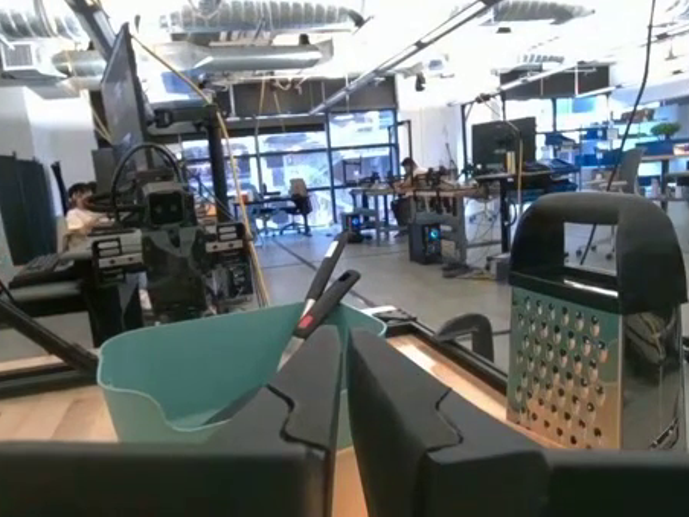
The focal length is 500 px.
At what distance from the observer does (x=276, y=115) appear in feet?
18.122

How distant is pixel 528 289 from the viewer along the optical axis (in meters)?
0.397

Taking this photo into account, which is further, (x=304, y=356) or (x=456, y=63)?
(x=456, y=63)

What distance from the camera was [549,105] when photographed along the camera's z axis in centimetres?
559.2

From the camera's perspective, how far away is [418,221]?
5.138 metres

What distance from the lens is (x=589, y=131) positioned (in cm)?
536.0

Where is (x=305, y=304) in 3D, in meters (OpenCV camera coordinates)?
(-0.049, 0.057, 0.608)

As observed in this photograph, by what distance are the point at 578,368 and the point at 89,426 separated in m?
0.536

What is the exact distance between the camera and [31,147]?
480.6 centimetres

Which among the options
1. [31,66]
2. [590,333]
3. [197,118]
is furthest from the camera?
[31,66]

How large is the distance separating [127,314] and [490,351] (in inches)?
33.27

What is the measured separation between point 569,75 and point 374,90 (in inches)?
84.21

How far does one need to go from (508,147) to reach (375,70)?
6.172 ft

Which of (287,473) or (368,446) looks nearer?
(287,473)

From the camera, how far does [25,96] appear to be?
4.740 metres

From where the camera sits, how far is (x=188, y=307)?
2.388ft

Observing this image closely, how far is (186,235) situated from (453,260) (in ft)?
14.683

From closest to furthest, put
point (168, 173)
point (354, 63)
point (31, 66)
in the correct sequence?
point (168, 173) → point (31, 66) → point (354, 63)

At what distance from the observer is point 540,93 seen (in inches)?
221.35

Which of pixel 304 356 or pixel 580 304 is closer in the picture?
pixel 304 356

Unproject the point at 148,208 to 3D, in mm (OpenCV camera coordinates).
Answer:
(-241, -62, 588)

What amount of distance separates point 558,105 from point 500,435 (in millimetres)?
6197

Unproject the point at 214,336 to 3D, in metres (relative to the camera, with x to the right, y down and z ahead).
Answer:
(-0.152, 0.090, 0.562)
